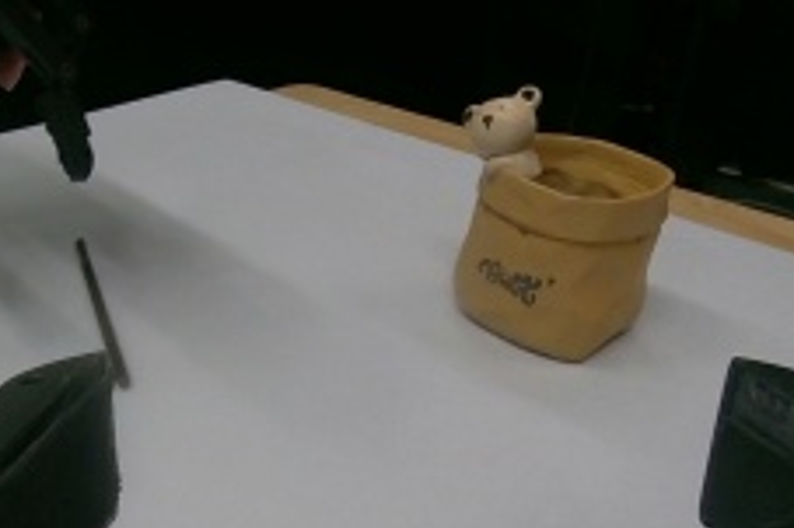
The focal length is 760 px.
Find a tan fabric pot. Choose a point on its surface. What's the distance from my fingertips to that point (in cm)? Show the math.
Where the fingertips would meet: at (394, 407), depth ≈ 11.2 cm
Tan fabric pot: at (564, 229), depth ≈ 30.0 cm
Ahead = object depth - fingertip depth = 30.0 - 11.2 = 18.8 cm
Right of the fingertips ≈ 8.2 cm
Down from the fingertips ≈ -5.9 cm
Total distance = √(ahead² + right² + down²) = √(18.8² + 8.2² + (-5.9)²) = 21.3 cm
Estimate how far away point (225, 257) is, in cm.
42.0
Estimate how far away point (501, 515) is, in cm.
25.9
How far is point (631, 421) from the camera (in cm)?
29.9
